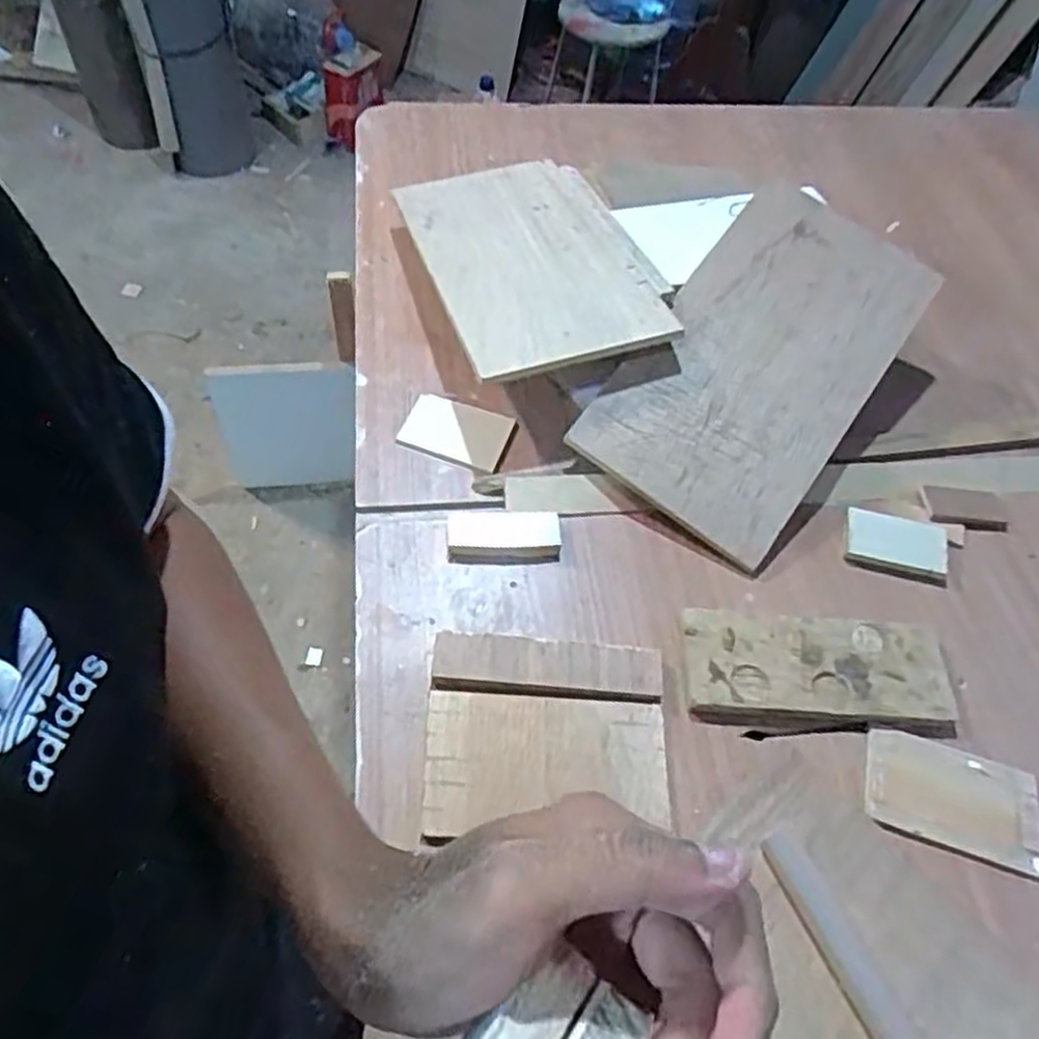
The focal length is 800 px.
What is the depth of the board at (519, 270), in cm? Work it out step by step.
Edges: (393, 191), (680, 330)
Physical size ≈ 37.3 cm
Size in pixels = sqrt((680 - 393)^2 + (330 - 191)^2) = 319 px
Depth = focal length * physical size / size in pixels = 800 * 37.3 / 319 = 93.5 cm
